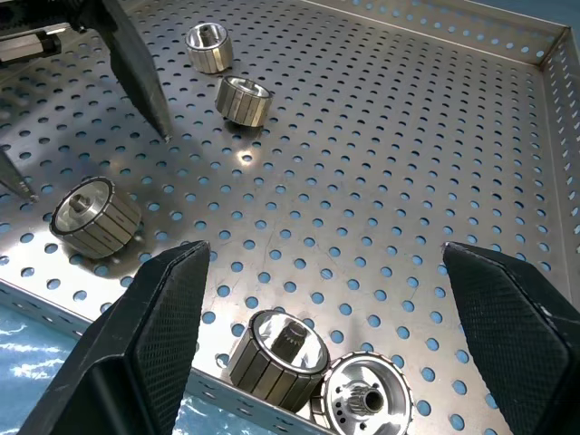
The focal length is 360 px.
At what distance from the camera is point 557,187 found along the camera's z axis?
243mm

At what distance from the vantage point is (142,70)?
0.552ft

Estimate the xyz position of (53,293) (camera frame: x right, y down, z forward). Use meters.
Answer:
(-0.107, 0.036, 0.164)

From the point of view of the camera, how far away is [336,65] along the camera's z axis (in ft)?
1.025

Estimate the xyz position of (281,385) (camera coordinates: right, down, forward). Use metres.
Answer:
(-0.001, 0.061, 0.127)

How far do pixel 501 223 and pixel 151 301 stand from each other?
223 millimetres

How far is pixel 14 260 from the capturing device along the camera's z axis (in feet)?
0.556

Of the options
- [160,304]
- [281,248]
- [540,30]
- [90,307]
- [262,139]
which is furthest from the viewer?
[540,30]

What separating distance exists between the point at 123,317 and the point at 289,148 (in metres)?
0.193

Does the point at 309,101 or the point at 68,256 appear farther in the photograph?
the point at 309,101

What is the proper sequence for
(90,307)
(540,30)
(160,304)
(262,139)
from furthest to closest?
(540,30) > (262,139) > (90,307) > (160,304)

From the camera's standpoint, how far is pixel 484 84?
32.0 centimetres

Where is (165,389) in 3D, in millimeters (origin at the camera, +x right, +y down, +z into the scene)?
(-23, 33, 67)

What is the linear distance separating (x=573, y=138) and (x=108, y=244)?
1.023 feet

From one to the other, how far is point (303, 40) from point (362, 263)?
0.780ft

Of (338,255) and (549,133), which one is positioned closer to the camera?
(338,255)

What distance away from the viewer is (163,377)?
67mm

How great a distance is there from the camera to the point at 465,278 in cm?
9.2

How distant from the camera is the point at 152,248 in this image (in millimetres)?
185

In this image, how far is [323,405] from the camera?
0.429ft

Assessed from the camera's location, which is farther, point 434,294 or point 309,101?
point 309,101

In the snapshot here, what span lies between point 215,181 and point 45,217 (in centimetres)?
9.3

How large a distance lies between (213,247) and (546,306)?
0.151m
